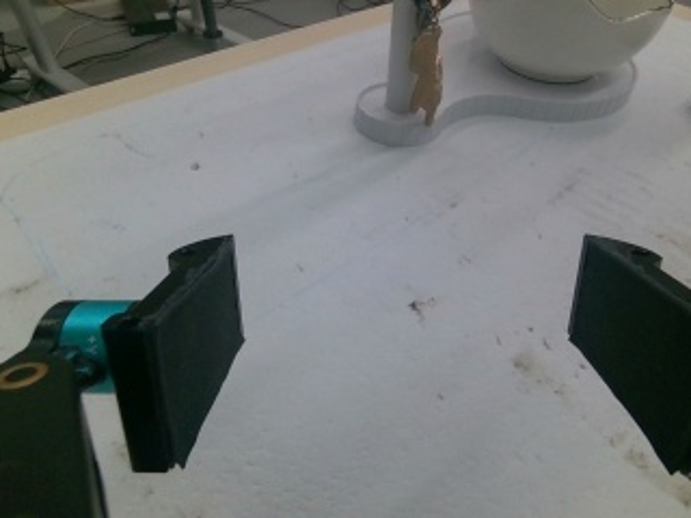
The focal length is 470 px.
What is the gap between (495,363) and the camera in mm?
191

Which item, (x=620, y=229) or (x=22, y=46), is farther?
(x=22, y=46)

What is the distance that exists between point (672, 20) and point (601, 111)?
10.15 inches

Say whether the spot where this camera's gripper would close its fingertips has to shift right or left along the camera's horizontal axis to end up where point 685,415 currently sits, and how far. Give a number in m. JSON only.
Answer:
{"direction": "right", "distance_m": 0.039}

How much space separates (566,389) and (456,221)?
0.10m

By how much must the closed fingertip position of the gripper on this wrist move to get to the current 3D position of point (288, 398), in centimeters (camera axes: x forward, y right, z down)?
(6.6, -3.6, 4.6)

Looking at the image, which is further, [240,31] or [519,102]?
[240,31]

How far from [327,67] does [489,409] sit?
28.7 centimetres

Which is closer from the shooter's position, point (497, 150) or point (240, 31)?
point (497, 150)

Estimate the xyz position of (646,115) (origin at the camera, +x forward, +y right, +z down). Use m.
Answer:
(0.334, 0.222, -0.106)

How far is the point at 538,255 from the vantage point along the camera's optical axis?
0.764 feet

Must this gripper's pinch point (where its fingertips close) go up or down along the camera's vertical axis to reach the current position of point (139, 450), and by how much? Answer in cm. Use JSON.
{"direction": "down", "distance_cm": 2.2}

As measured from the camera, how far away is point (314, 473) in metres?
0.16

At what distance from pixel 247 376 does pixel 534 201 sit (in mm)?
182

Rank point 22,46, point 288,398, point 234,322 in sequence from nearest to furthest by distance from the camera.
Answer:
point 234,322 → point 288,398 → point 22,46

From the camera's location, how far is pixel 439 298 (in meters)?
0.21

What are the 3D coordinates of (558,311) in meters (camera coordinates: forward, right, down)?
(0.209, 0.097, 0.024)

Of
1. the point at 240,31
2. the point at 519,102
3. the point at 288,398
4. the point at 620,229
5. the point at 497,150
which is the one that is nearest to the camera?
the point at 288,398

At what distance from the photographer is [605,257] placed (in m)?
0.09

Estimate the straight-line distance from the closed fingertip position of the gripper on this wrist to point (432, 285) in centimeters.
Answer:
10.8

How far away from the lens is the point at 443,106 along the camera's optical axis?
303mm

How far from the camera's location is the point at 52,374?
6.5 centimetres

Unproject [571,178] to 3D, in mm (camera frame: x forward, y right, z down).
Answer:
(277, 137, -49)

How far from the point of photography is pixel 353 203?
25.6 cm

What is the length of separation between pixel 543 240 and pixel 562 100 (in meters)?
0.13

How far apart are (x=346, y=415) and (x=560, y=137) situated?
0.791 ft

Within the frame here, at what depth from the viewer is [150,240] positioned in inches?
9.20
